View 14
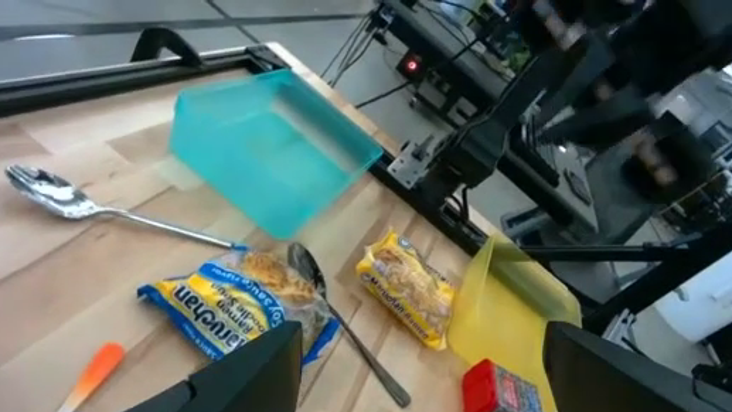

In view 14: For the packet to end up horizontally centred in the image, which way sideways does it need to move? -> right
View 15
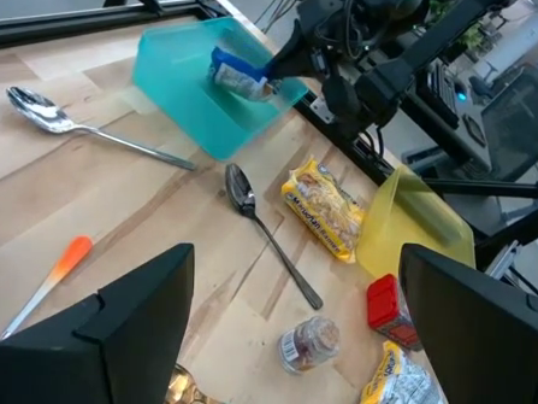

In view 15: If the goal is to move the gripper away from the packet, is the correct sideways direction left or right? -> left
